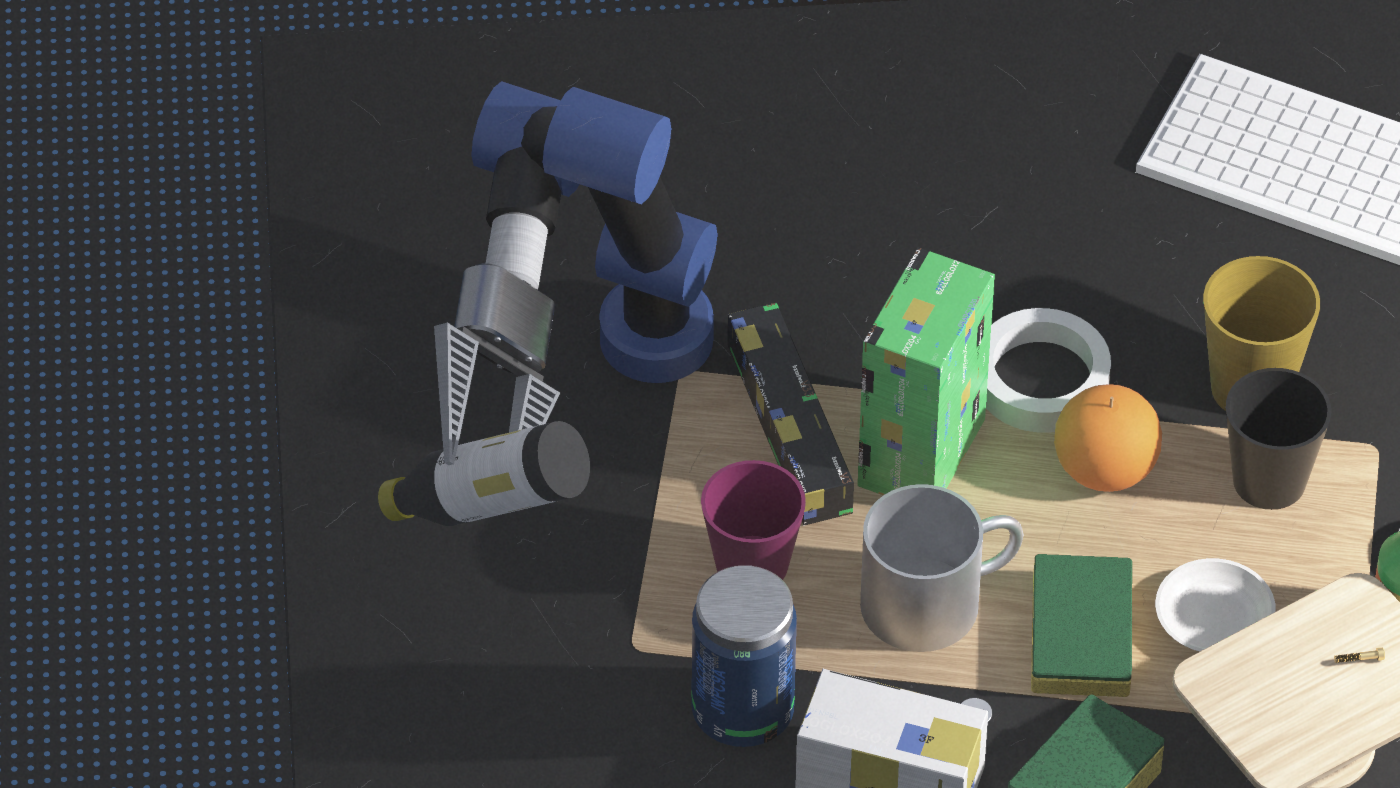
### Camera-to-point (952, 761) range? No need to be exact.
Approximately 14 ft.

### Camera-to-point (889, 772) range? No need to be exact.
Approximately 14 ft.

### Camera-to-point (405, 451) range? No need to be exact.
Approximately 15 ft.

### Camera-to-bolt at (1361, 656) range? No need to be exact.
Approximately 14 ft.

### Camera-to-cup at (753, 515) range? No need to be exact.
Approximately 15 ft.

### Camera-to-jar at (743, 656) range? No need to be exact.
Approximately 14 ft.

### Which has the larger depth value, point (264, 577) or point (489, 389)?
Farther: point (264, 577)

